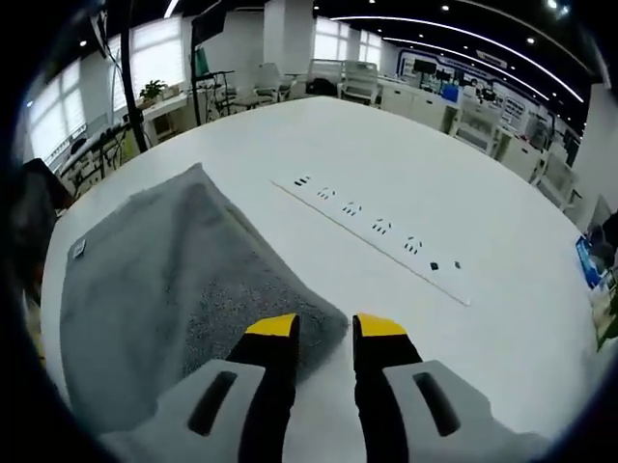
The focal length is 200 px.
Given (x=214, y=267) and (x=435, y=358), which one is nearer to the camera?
(x=435, y=358)

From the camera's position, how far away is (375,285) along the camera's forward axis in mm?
183

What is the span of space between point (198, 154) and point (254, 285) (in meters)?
0.353

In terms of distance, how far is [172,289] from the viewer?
163mm

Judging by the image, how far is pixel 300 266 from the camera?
7.71 inches

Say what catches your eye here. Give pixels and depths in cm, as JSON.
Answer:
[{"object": "flush power strip", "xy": [377, 227], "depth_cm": 23.7}, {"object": "towel", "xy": [165, 289], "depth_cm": 16.1}]

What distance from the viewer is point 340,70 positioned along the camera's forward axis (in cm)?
204.5

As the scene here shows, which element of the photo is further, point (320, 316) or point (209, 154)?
point (209, 154)

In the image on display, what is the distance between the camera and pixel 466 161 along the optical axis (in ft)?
1.401

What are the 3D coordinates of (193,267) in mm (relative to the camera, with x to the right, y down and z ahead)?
(-132, 43, 185)

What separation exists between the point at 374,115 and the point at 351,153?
37.3 cm

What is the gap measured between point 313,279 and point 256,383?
0.447 ft

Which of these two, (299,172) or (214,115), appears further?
(214,115)

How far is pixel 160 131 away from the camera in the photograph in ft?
7.710

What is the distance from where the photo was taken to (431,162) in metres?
0.384

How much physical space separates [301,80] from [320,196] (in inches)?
128.05

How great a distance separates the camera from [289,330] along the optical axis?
0.089 m

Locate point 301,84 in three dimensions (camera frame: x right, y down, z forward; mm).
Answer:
(-247, -2167, 2558)
